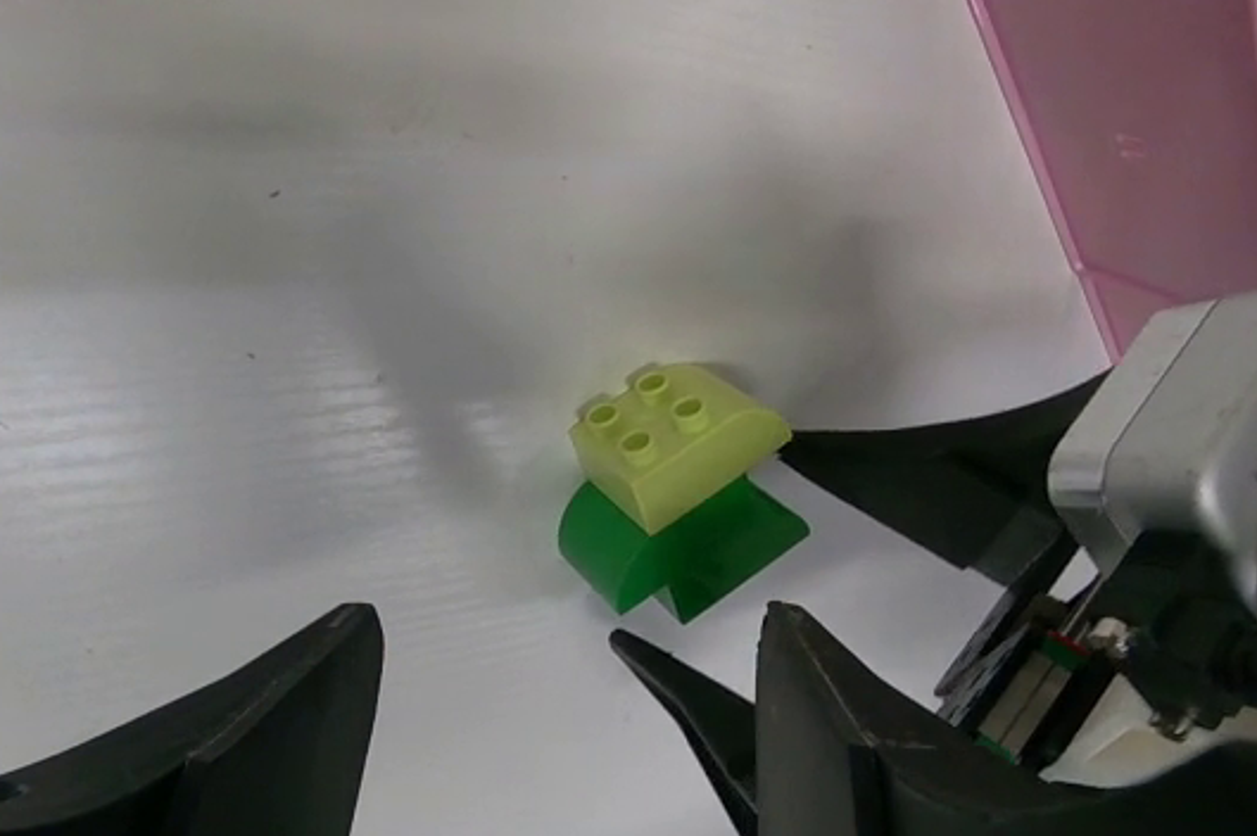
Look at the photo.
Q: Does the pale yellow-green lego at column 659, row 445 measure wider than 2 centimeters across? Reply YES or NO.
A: YES
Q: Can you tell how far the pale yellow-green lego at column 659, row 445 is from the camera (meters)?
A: 0.231 meters or so.
